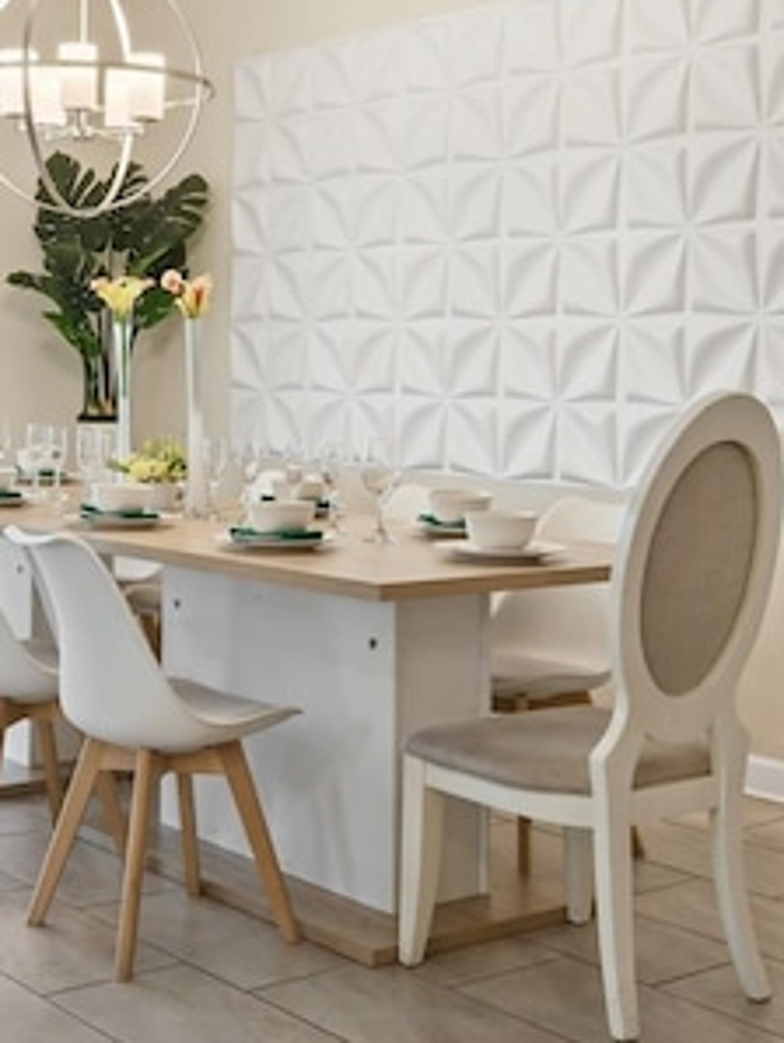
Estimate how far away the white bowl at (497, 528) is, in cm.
340.3
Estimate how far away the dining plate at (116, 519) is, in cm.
401.2
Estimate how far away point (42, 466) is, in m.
4.965
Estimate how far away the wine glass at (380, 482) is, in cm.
373.4
